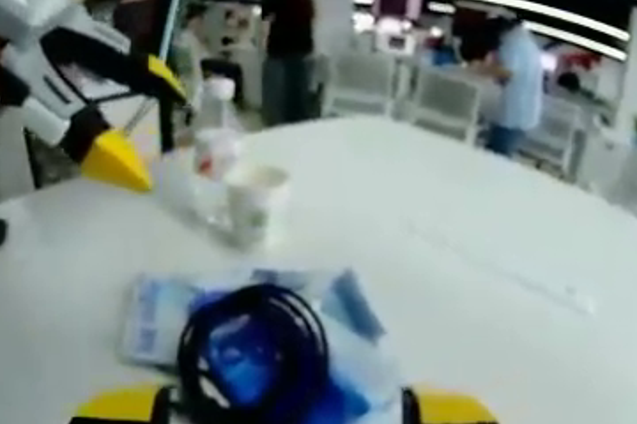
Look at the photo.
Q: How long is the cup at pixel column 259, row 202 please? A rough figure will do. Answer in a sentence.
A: At full length, the cup at pixel column 259, row 202 measures close to 10 cm.
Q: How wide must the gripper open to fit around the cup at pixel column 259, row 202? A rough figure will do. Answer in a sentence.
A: The width across the cup at pixel column 259, row 202 works out to 6 cm.
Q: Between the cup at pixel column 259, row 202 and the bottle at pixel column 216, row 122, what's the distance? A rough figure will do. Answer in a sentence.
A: Taking depth into account, the cup at pixel column 259, row 202 and the bottle at pixel column 216, row 122 are 12 cm apart.
